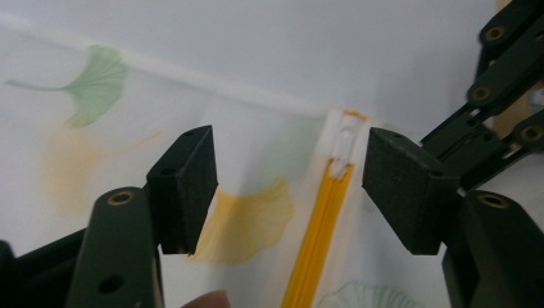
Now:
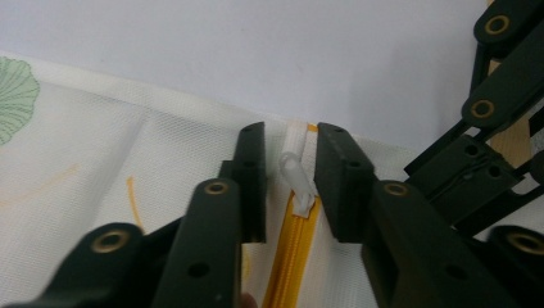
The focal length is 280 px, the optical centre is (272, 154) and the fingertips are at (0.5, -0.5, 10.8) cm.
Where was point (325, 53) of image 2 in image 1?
[357, 56]
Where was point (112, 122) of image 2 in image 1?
[186, 101]
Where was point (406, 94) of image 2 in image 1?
[422, 90]
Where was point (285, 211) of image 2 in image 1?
[323, 174]
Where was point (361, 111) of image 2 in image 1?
[385, 101]
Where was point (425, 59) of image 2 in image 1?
[439, 64]
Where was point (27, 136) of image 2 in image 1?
[120, 108]
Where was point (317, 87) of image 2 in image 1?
[350, 83]
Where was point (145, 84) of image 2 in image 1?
[212, 74]
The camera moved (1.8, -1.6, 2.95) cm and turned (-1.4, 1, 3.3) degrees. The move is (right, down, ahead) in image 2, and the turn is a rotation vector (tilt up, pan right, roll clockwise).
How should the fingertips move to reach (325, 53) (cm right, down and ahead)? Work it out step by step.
Same point in image 1: (357, 56)
Lens distortion: small
With the camera's turn undone = (357, 56) rotated by (1.4, -1, -3.3) degrees = (346, 44)
Disparity in x = 346 − 325 = 21 px
Pixels from centre = 346 − 272 = 74 px
Depth = (focal length × move right − pixels from centre × move ahead) / disparity = (280 × 1.8 − 74 × 2.95) / 21 = (504 − 218.3) / 21 = 285.7 / 21 = 13.6 cm
Right of the camera = (x − centre x) × depth / focal length = (325 − 272) × 13.6 / 280 = 2.6 cm
Down from the camera = (y − centre y) × depth / focal length = (53 − 154) × 13.6 / 280 = -4.9 cm
Offset = (right, down, depth) − fingertips = (2.6, -4.9, 13.6) − (0.5, -0.5, 10.8) = (2.1, -4.4, 2.8) cm
Between the fingers? no
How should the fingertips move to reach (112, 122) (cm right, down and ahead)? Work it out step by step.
Same point in image 1: (186, 101)
Lens distortion: small
With the camera's turn undone = (186, 101) rotated by (1.4, -1, -3.3) degrees = (177, 99)
Disparity in x = 177 − 112 = 65 px
Pixels from centre = 177 − 272 = -95 px
Depth = (focal length × move right − pixels from centre × move ahead) / disparity = (280 × 1.8 − (-95) × 2.95) / 65 = (504 − (-280.25)) / 65 = 784.25 / 65 = 12.1 cm
Right of the camera = (x − centre x) × depth / focal length = (112 − 272) × 12.1 / 280 = -6.9 cm
Down from the camera = (y − centre y) × depth / focal length = (122 − 154) × 12.1 / 280 = -1.4 cm
Offset = (right, down, depth) − fingertips = (-6.9, -1.4, 12.1) − (0.5, -0.5, 10.8) = (-7.4, -0.9, 1.3) cm
Between the fingers? no
